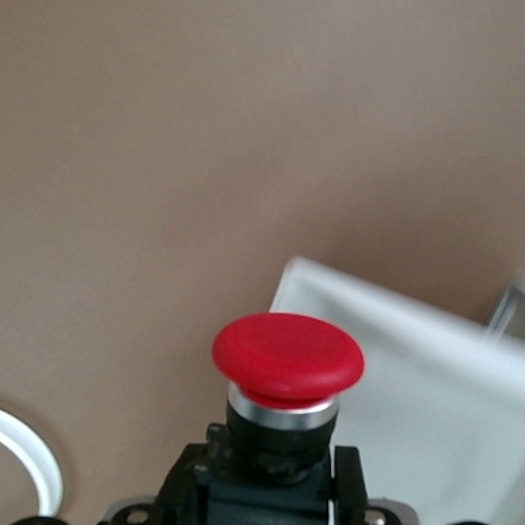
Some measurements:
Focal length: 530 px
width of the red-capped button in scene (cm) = 3.7
